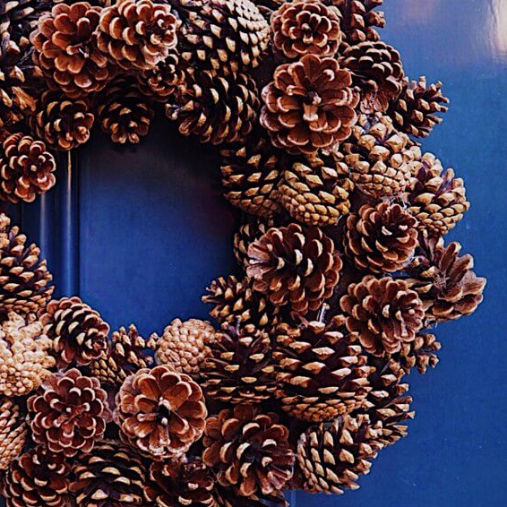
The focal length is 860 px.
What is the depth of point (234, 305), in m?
0.612
